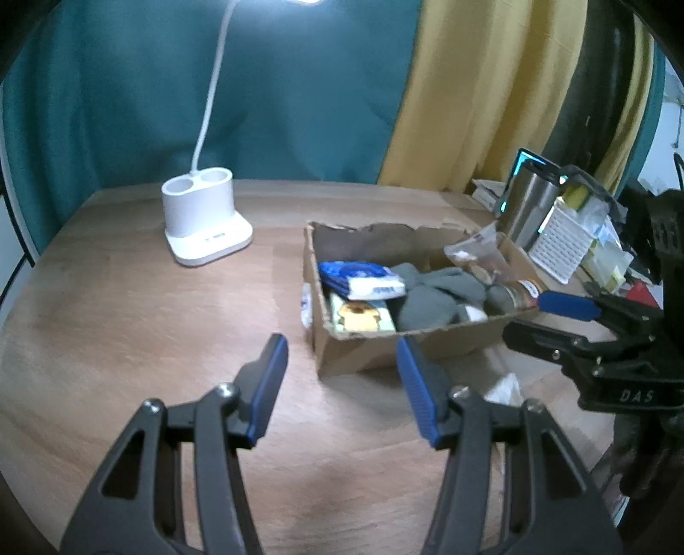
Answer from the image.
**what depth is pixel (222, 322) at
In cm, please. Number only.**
22

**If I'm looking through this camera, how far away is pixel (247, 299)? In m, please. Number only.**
0.24

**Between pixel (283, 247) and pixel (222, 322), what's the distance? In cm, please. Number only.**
13

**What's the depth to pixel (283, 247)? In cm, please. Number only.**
31

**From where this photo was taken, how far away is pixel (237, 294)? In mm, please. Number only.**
244

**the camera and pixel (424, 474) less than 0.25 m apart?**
yep

